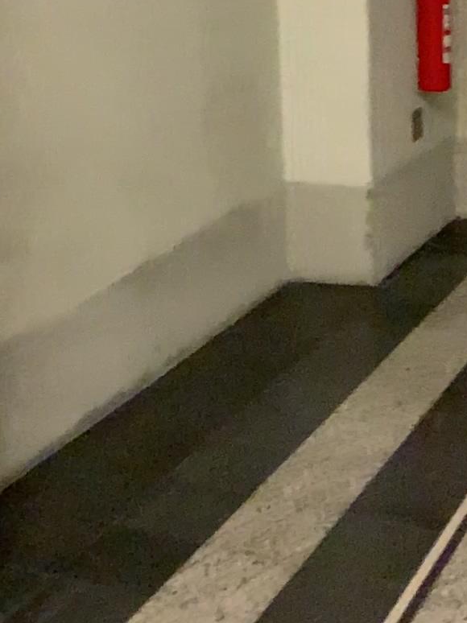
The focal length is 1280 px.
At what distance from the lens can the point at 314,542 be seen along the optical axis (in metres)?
2.45

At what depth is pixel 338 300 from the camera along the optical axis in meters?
3.76

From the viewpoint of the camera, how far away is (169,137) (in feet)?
10.5

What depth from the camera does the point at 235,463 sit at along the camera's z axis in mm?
2772

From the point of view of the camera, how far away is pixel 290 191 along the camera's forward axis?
149 inches

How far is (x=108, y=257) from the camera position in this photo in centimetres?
299
